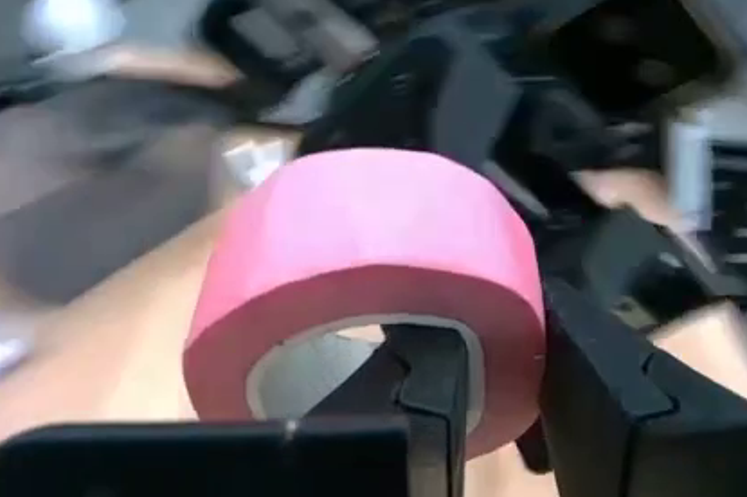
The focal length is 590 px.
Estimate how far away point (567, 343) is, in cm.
7.9
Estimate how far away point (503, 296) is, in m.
0.083
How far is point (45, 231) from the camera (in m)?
0.383
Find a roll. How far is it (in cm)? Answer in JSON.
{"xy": [375, 238], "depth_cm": 8.1}
